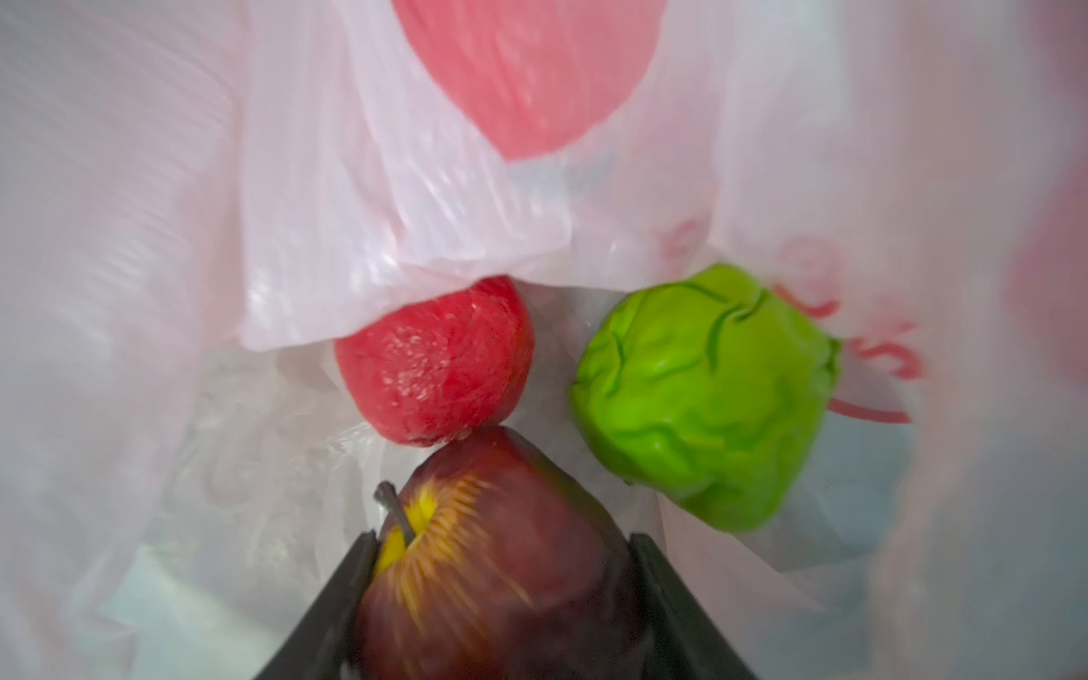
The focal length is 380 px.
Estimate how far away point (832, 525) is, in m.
0.158
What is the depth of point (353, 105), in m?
0.058
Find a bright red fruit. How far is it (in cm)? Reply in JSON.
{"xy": [436, 364], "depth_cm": 9.7}
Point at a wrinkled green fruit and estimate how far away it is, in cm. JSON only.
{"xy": [705, 395], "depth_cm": 9.6}
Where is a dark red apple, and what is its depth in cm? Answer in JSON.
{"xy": [500, 560], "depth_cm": 6.9}
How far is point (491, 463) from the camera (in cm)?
8.2
